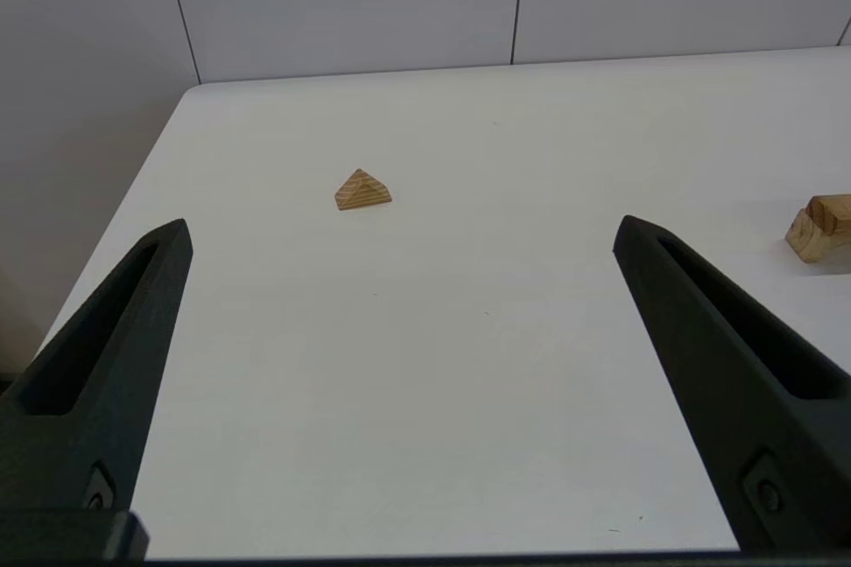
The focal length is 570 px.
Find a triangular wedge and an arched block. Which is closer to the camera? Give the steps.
Triangular wedge: pixel (362, 191), depth ≈ 49.6 cm
Arched block: pixel (813, 243), depth ≈ 40.3 cm
Comparison: 40.3 < 49.6
Closer: arched block
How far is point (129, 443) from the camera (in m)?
0.084
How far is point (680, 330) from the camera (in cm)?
10.0
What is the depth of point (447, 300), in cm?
41.0
